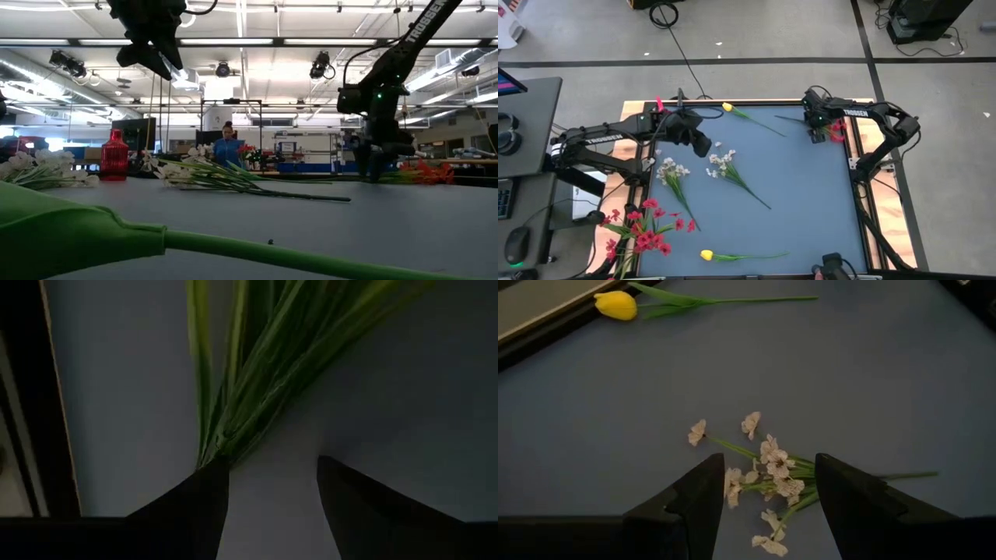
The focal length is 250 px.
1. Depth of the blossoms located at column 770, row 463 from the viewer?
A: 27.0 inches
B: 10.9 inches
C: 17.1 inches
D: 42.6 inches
B
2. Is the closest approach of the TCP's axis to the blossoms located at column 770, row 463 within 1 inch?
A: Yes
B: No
B
